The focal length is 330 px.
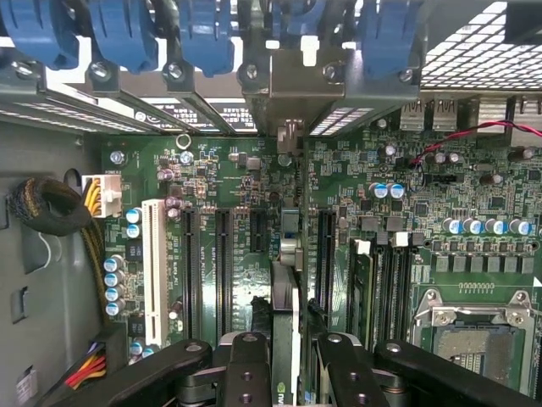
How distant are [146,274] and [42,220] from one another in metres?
0.068

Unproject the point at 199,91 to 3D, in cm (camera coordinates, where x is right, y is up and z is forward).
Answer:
(-2.0, 3.3, 9.4)

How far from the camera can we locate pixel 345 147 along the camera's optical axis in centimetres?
19.7

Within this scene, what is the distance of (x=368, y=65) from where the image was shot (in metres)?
0.080

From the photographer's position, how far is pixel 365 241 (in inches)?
7.31

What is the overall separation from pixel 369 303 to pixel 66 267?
6.61 inches

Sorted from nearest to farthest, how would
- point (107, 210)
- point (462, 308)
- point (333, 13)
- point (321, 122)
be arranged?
point (333, 13) < point (321, 122) < point (107, 210) < point (462, 308)

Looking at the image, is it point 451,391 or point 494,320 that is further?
point 494,320

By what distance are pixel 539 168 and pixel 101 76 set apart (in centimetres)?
23.4

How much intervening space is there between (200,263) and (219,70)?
143mm

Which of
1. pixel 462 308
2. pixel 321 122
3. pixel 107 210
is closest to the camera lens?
pixel 321 122

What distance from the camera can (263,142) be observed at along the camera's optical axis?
0.197 meters

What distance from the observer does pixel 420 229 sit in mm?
202

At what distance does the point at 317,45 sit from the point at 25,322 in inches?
6.67

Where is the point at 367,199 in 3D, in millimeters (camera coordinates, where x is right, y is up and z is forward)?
(58, 5, 200)

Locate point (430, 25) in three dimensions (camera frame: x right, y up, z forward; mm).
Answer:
(44, 49, 90)

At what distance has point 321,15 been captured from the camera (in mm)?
78

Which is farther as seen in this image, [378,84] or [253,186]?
[253,186]

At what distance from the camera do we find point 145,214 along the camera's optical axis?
191 mm

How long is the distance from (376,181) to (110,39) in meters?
0.161

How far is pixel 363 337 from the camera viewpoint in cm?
20.1

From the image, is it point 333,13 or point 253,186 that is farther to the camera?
point 253,186

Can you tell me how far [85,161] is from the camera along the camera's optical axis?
0.193 m
